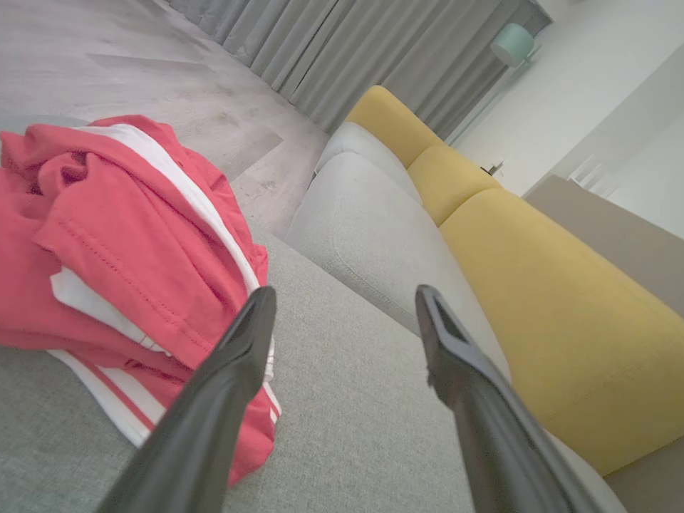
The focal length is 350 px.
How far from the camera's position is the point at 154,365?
0.177 metres

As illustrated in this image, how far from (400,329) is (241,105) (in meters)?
2.140

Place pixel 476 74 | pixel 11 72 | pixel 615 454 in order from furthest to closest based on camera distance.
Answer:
1. pixel 476 74
2. pixel 11 72
3. pixel 615 454

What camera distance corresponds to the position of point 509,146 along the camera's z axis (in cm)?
232.9

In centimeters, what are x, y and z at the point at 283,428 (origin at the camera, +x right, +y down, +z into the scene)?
(-4.0, 11.7, 23.0)

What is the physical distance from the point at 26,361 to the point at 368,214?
765 mm

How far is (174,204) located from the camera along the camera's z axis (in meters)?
0.204

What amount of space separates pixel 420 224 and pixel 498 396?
1.193 metres

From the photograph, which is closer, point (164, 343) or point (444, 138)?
point (164, 343)

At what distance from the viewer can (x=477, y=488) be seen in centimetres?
6.1

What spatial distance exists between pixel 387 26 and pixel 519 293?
305.7 centimetres

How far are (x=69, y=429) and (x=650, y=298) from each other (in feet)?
3.397

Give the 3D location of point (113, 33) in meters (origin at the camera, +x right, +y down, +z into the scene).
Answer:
(-1.097, -1.077, 1.673)

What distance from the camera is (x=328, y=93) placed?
3.398 m

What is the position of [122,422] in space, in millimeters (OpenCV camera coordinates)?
(-111, 84, 170)

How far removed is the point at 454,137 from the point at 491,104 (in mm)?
421

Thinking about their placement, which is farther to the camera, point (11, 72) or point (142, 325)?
point (11, 72)

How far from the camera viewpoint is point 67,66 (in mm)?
1175

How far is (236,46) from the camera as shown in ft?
10.582

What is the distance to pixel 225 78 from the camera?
2.471 metres

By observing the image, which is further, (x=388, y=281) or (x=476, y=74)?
(x=476, y=74)

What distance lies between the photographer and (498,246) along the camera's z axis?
1.224m

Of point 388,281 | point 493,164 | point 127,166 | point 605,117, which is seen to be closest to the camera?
point 127,166
